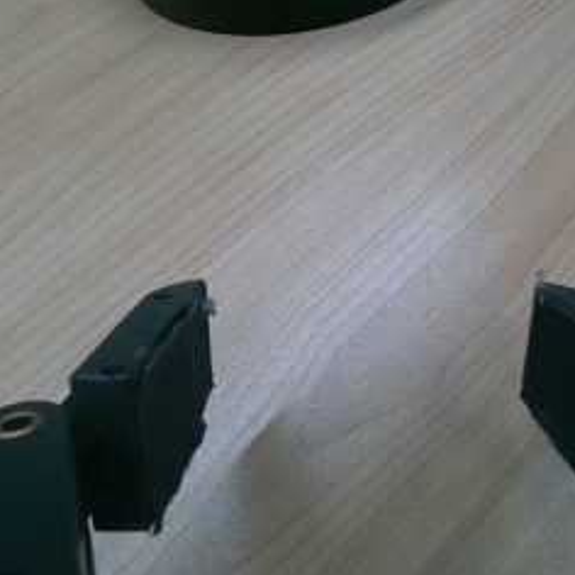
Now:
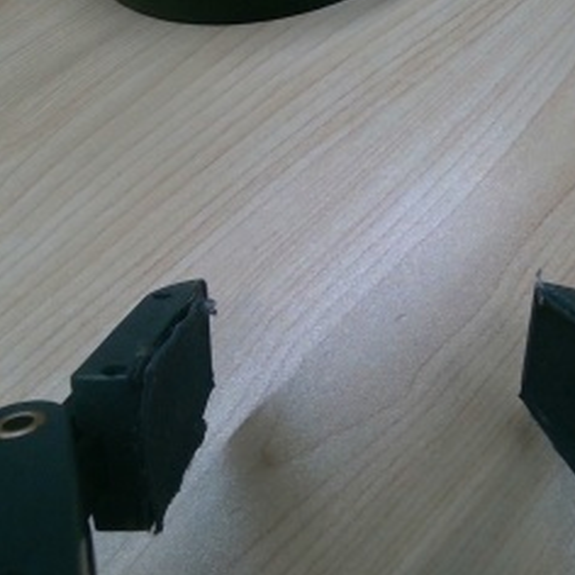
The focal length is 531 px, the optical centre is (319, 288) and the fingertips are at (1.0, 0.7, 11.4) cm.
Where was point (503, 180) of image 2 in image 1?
[526, 187]
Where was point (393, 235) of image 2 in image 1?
[422, 236]
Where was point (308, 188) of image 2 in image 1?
[340, 191]
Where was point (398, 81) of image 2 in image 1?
[425, 92]
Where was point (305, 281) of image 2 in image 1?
[338, 278]
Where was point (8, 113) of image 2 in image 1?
[50, 114]
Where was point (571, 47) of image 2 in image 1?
out of view
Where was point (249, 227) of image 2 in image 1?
[284, 226]
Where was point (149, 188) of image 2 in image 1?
[187, 187]
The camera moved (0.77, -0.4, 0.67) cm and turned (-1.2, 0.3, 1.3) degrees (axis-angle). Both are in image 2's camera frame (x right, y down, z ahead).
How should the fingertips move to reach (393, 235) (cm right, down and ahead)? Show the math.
In image 1: (422, 236)
Lens distortion: small
Corrected for the turn = (422, 236) rotated by (1.2, -0.3, -1.3) degrees = (418, 223)
Parallax in x = 418 - 393 = 25 px
Pixels from centre = 418 - 319 = 99 px
Depth = (focal length × move right - pixels from centre × move ahead) / parallax = (531 × 0.77 - 99 × 0.67) / 25 = (408.87 - 66.33) / 25 = 342.54 / 25 = 13.7 cm
Right of the camera = (x - centre x) × depth / focal length = (393 - 319) × 13.7 / 531 = 1.9 cm
Down from the camera = (y - centre y) × depth / focal length = (235 - 288) × 13.7 / 531 = -1.4 cm
Offset = (right, down, depth) - fingertips = (1.9, -1.4, 13.7) - (1.0, 0.7, 11.4) = (0.9, -2.1, 2.3) cm
Between the fingers? no
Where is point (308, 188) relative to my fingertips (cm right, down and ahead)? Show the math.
In image 1: (340, 191)
Lens distortion: small
Corrected for the turn = (340, 191) rotated by (1.2, -0.3, -1.3) degrees = (335, 179)
Parallax in x = 335 - 308 = 27 px
Pixels from centre = 335 - 319 = 16 px
Depth = (focal length × move right - pixels from centre × move ahead) / parallax = (531 × 0.77 - 16 × 0.67) / 27 = (408.87 - 10.72) / 27 = 398.15 / 27 = 14.7 cm
Right of the camera = (x - centre x) × depth / focal length = (308 - 319) × 14.7 / 531 = -0.3 cm
Down from the camera = (y - centre y) × depth / focal length = (188 - 288) × 14.7 / 531 = -2.8 cm
Offset = (right, down, depth) - fingertips = (-0.3, -2.8, 14.7) - (1.0, 0.7, 11.4) = (-1.3, -3.5, 3.3) cm
Between the fingers? no
